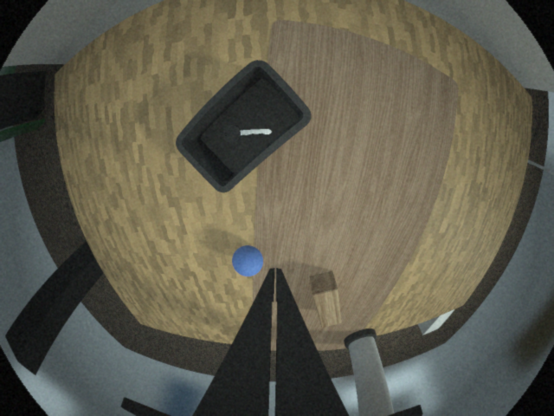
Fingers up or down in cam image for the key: Up
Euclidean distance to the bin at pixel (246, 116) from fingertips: 16.1 centimetres
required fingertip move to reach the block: Right: 7.5 centimetres / down: 14.1 centimetres / forward: 8.2 centimetres
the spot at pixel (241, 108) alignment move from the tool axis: Left: 3.9 centimetres / up: 11.0 centimetres
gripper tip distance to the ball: 11.5 centimetres
